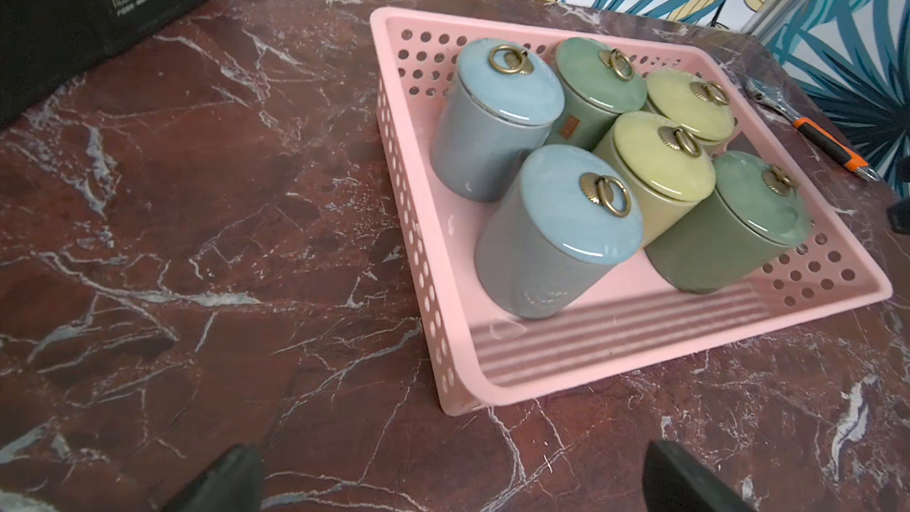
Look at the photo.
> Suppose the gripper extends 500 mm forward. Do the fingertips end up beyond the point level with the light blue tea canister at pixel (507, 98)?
yes
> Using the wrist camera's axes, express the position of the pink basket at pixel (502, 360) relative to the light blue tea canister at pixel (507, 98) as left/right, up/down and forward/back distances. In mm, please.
left 2 mm; down 159 mm; forward 4 mm
